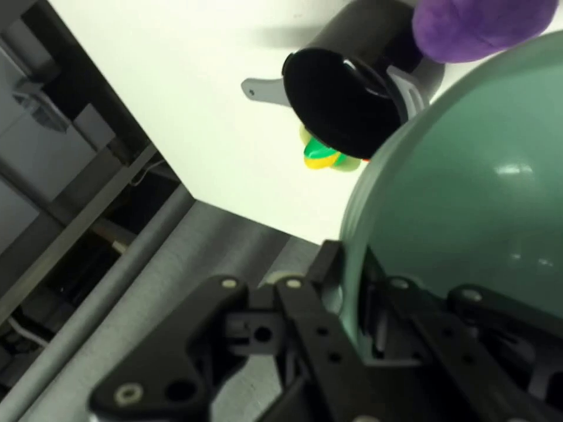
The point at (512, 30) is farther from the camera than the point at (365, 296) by 13 cm.
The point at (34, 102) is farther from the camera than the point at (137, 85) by 180 cm.
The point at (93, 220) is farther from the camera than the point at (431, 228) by 263 cm.
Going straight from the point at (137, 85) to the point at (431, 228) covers 67 cm.
